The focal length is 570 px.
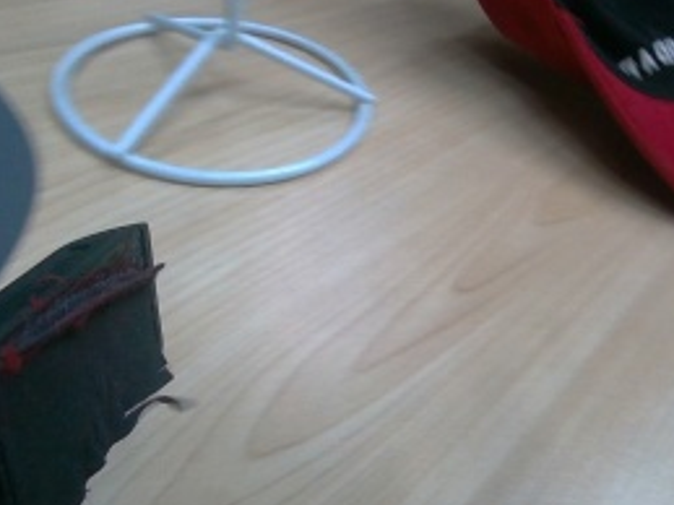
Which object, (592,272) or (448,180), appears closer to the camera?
(592,272)

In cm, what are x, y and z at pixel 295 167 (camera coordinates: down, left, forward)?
(-3.3, 1.6, 22.4)

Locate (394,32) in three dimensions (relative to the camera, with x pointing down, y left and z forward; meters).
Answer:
(-0.134, -0.035, 0.336)

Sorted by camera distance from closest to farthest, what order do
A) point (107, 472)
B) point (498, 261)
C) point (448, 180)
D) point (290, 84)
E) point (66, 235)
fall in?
point (107, 472) < point (66, 235) < point (498, 261) < point (448, 180) < point (290, 84)

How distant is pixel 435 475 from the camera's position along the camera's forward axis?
14.9 cm

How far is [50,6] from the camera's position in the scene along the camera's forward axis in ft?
0.968

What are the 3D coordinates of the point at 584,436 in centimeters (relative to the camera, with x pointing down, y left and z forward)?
(5.4, -7.3, 16.3)

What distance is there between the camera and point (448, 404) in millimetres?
164

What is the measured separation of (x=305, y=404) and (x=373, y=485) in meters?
0.028

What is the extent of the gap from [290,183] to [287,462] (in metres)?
0.111

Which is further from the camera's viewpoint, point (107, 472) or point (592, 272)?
point (592, 272)

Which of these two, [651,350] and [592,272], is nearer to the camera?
[651,350]

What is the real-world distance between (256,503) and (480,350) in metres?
0.082

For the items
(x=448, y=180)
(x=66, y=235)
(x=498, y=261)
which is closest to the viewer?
(x=66, y=235)

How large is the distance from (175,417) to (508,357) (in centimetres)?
10.1

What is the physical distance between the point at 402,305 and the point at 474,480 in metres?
0.059

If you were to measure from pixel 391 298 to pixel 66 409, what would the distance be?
13.0 cm

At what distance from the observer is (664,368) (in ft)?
0.604

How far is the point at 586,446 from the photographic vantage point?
161 mm

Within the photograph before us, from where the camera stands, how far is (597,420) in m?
0.167

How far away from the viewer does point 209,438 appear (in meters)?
0.148

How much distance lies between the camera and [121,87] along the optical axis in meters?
0.252

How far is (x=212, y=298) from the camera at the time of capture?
17.9cm
